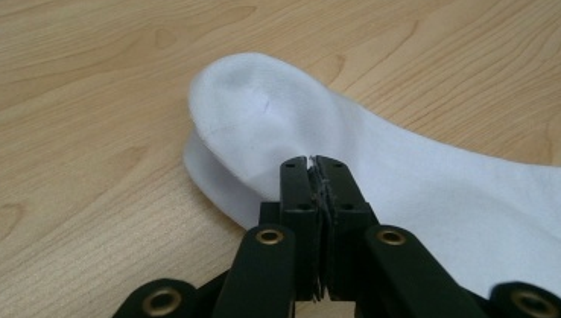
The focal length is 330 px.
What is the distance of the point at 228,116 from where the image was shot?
0.118 meters

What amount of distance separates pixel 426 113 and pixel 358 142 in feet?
0.164

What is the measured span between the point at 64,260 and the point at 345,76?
15.5 centimetres

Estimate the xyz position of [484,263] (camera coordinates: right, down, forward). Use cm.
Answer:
(7.4, 3.8, 11.8)

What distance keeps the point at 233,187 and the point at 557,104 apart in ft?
0.636

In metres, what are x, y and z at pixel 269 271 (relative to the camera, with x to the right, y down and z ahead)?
(-0.002, 0.021, 0.060)

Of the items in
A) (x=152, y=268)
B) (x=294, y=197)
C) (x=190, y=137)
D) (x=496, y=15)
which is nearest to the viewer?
(x=294, y=197)

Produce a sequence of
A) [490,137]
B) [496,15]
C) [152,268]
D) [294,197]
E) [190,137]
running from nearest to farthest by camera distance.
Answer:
[294,197]
[152,268]
[190,137]
[490,137]
[496,15]

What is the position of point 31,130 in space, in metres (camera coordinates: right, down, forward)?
(-0.110, -0.013, 0.144)

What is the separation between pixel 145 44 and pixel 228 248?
11.9 centimetres

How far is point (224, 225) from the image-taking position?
0.126m

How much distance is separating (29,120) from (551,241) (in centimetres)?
22.5

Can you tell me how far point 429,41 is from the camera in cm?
20.4

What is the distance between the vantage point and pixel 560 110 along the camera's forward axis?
0.188 m

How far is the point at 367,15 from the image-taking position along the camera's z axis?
20.9 cm

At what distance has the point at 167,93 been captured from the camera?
16.2 centimetres

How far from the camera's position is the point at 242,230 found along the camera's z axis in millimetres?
123

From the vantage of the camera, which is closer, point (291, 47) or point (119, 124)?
point (119, 124)

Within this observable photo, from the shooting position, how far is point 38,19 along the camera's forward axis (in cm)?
17.6

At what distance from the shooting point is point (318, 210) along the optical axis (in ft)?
0.285

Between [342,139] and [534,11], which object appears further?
[534,11]

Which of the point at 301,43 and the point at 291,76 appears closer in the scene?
the point at 291,76

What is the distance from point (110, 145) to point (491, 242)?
0.162 m
